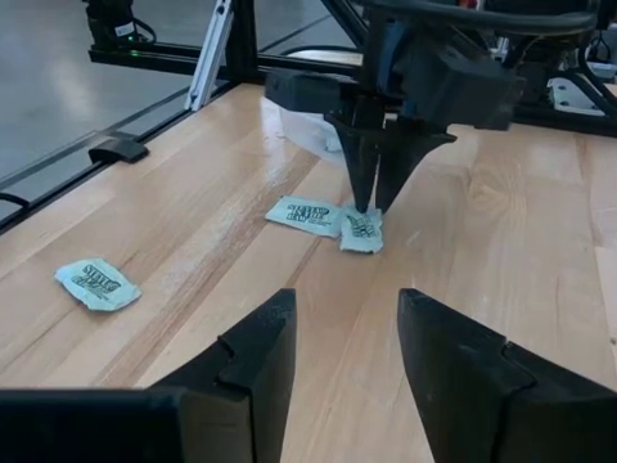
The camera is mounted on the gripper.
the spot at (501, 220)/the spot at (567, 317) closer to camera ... the spot at (567, 317)
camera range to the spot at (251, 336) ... 76 millimetres
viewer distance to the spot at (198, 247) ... 305 millimetres
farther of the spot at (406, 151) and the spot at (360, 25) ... the spot at (360, 25)
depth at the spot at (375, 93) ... 273 millimetres
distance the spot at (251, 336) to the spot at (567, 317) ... 243 millimetres
